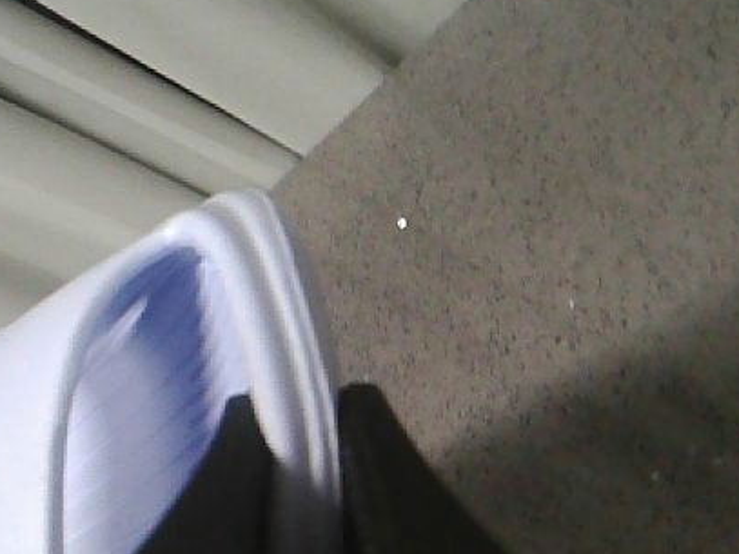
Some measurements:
pixel (336, 404) depth (from camera) (cm): 11.0
farther of pixel (538, 113) and pixel (293, 436): pixel (538, 113)
pixel (246, 35) → pixel (538, 113) length (cm): 21.3
pixel (246, 35) distance from lens (cm): 56.9
farther of pixel (142, 171) and pixel (538, 286): pixel (142, 171)
pixel (229, 238) observed depth (cm): 12.7
